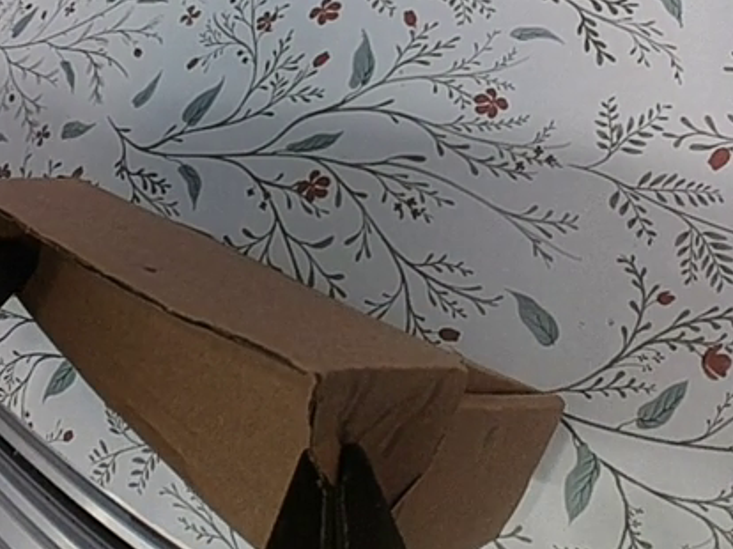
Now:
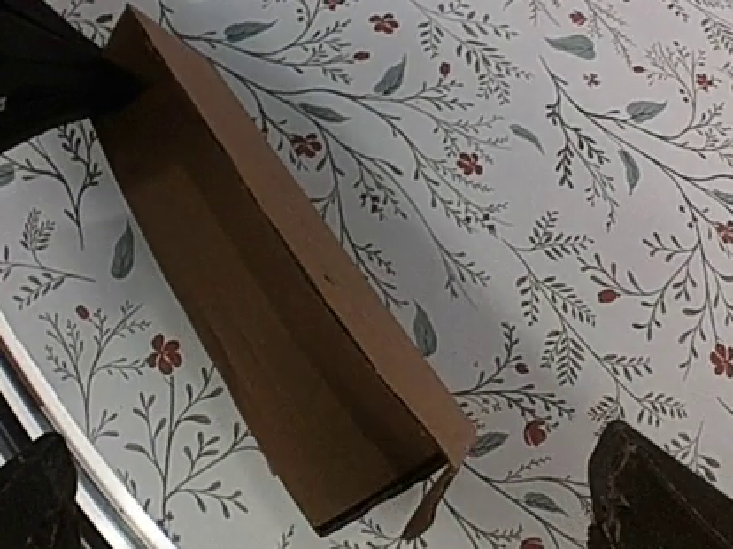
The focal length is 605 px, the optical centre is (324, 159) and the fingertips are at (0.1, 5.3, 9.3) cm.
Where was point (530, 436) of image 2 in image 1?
[712, 369]
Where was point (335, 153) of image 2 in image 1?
[346, 177]
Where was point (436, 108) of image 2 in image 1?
[424, 66]
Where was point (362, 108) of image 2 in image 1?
[349, 114]
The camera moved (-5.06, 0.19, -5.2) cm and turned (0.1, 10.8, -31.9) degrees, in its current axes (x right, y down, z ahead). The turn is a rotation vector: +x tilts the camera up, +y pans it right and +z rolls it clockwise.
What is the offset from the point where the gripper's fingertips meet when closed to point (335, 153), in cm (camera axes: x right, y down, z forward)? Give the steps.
Match in image 1: (346, 177)
Lens distortion: small
Without the rotation = (346, 177) rotated by (-0.1, -10.8, 31.9) degrees = (224, 156)
Parallax in x = 224 - 335 = -111 px
Pixels from centre = 224 - 324 = -100 px
Depth = (focal length × move right - pixels from centre × move ahead) / parallax = (605 × (-5.06) - (-100) × (-5.2)) / (-111) = (-3061.3 - 520) / (-111) = -3581.3 / (-111) = 32.3 cm
Right of the camera = (x - centre x) × depth / focal length = (335 - 324) × 32.3 / 605 = 0.6 cm
Down from the camera = (y - centre y) × depth / focal length = (153 - 159) × 32.3 / 605 = -0.3 cm
Offset = (right, down, depth) - fingertips = (0.6, -0.3, 32.3) - (0.1, 5.3, 9.3) = (0.5, -5.6, 23.0) cm
Between the fingers? no
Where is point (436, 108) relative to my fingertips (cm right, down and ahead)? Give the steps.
Match in image 1: (424, 66)
Lens distortion: small
Without the rotation = (424, 66) rotated by (-0.1, -10.8, 31.9) degrees = (348, 104)
Parallax in x = 348 - 436 = -88 px
Pixels from centre = 348 - 324 = 24 px
Depth = (focal length × move right - pixels from centre × move ahead) / parallax = (605 × (-5.06) - 24 × (-5.2)) / (-88) = (-3061.3 - (-124.8)) / (-88) = -2936.5 / (-88) = 33.4 cm
Right of the camera = (x - centre x) × depth / focal length = (436 - 324) × 33.4 / 605 = 6.2 cm
Down from the camera = (y - centre y) × depth / focal length = (108 - 159) × 33.4 / 605 = -2.8 cm
Offset = (right, down, depth) - fingertips = (6.2, -2.8, 33.4) - (0.1, 5.3, 9.3) = (6.1, -8.1, 24.1) cm
Between the fingers? no
